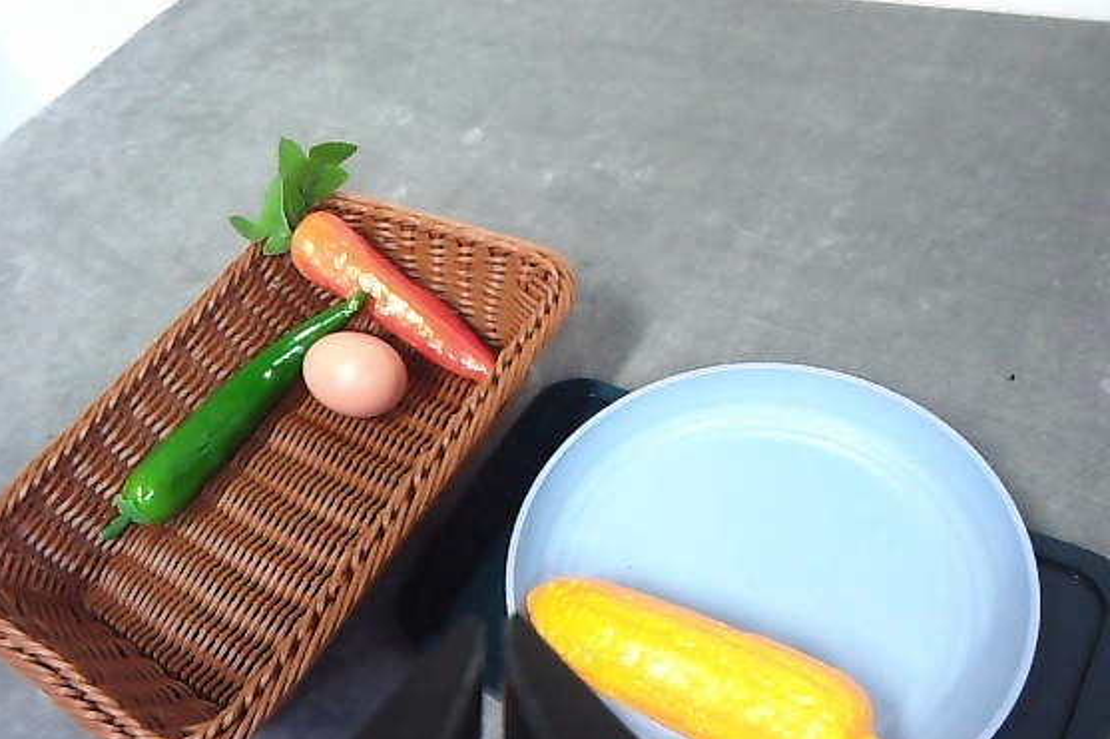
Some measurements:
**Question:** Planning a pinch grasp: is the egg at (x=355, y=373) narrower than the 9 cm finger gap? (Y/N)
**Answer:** Y

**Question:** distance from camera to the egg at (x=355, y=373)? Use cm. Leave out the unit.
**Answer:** 45.8

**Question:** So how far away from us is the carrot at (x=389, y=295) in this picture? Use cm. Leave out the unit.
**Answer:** 48.1

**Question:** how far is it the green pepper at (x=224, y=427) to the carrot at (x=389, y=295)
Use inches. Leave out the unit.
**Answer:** 4.4

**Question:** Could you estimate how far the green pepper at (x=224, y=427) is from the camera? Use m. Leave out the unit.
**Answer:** 0.470

